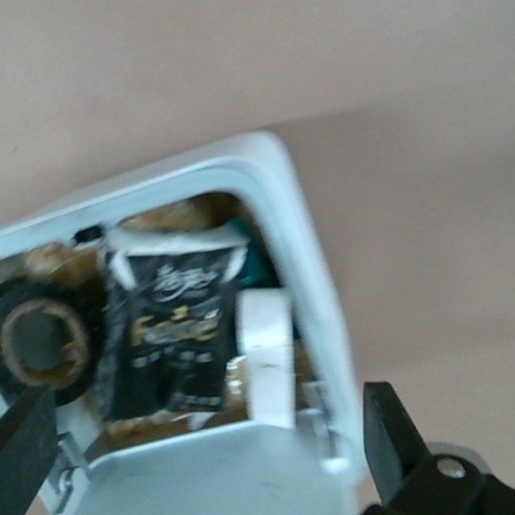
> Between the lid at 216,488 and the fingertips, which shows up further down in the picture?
The lid at 216,488.
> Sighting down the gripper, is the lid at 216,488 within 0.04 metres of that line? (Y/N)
N.
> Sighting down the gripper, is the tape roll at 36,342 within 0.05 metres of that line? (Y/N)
N.
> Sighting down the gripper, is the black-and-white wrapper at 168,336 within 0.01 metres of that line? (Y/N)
N.
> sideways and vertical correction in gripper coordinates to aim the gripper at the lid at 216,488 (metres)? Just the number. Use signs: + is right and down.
(-0.002, 0.084)
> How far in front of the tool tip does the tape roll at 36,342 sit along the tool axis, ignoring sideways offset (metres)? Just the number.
0.076
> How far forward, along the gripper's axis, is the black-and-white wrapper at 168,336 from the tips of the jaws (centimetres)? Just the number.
7.9
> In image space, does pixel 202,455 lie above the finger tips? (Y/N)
N.
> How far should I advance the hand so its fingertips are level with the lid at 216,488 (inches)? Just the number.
2.9
